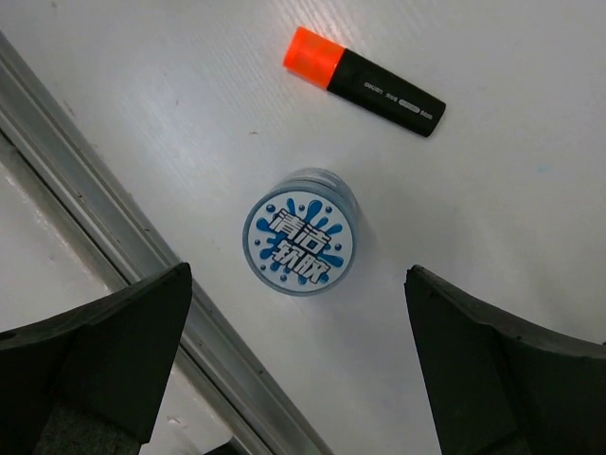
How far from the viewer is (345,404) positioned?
0.314 meters

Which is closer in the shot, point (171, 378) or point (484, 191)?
point (484, 191)

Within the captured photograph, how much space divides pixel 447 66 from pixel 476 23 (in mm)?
29

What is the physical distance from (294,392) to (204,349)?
8.6cm

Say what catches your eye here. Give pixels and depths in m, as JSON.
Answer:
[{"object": "tape roll", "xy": [301, 237], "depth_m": 0.202}]

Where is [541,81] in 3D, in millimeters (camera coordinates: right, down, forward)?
(143, -89, 229)

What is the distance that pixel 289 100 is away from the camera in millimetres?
250

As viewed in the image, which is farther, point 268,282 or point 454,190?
point 454,190

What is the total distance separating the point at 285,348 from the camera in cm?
30.5

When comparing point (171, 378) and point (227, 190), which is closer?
point (227, 190)

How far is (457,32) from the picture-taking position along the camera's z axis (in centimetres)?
22.7

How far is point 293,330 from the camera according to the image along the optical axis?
0.300 metres

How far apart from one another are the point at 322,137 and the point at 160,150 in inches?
4.69

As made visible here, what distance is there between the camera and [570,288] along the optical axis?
0.263 m

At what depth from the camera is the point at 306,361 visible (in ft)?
1.003

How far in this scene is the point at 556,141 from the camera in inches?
9.35

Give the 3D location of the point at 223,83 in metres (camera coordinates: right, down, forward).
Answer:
(-0.060, -0.096, 0.252)

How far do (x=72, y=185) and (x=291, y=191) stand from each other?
20.0cm
